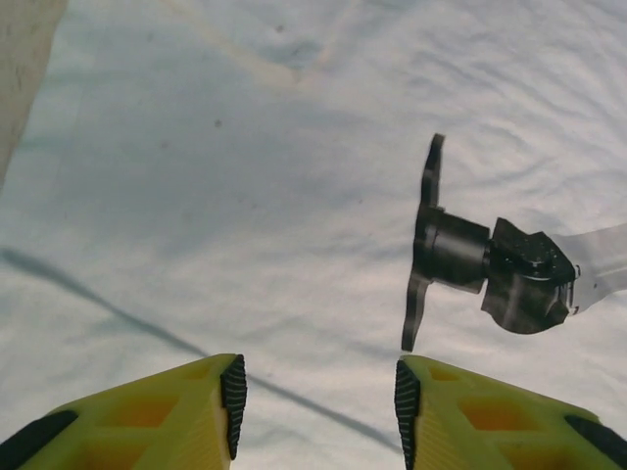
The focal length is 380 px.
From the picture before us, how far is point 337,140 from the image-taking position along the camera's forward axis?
0.20 meters

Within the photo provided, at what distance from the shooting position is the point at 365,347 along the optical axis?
19.5 centimetres

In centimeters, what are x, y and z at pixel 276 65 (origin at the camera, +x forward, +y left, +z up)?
(20.1, 1.9, 9.0)

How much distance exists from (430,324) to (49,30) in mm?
241

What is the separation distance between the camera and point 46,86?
0.18m

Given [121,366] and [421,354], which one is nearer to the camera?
[121,366]

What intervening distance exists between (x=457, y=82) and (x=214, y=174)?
14.7cm

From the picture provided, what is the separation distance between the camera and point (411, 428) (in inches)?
3.12

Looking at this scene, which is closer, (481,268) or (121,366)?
(121,366)

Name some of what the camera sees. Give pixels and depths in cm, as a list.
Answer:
- shirt (245, 196): 19.2 cm

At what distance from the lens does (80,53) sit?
0.18 metres

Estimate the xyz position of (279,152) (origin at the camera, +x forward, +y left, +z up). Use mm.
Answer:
(197, 17, 42)

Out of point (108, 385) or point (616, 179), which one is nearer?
point (108, 385)

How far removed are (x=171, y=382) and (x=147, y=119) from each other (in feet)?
0.50

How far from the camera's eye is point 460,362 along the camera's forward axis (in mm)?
204

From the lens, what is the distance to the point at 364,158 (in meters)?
0.20

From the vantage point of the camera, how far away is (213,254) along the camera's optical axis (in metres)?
0.19

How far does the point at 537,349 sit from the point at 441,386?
0.18m
